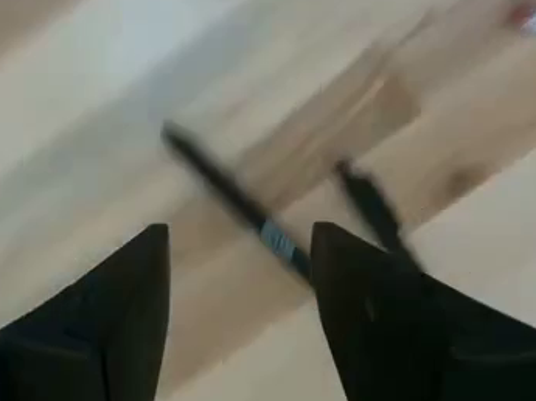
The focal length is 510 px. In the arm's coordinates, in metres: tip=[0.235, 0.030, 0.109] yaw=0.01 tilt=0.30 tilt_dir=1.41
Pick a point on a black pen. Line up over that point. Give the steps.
Black pen: at (236, 204)
Spot straight below the gripper: (210, 186)
Offset right in the image ≈ 0.012 m
Offset up in the image ≈ -0.008 m
Image right, in the arm's axes = (cos(yaw), sin(yaw)) = (cos(0.01), sin(0.01)) = (1.000, 0.010)
Image up, in the arm's axes = (-sin(yaw), cos(yaw)) = (-0.010, 1.000)
Move = offset right × image right + offset up × image up = 0.012 × (1.000, 0.010) + (-0.008) × (-0.010, 1.000) = (0.012, -0.008) m
Target = tip + move = (0.235, 0.030) + (0.012, -0.008) = (0.247, 0.022) m
Length of the move = √(0.012² + (-0.008)²) = 0.014 m
Already lined up (within 0.02 m)? 0.014 < 0.02, so yes
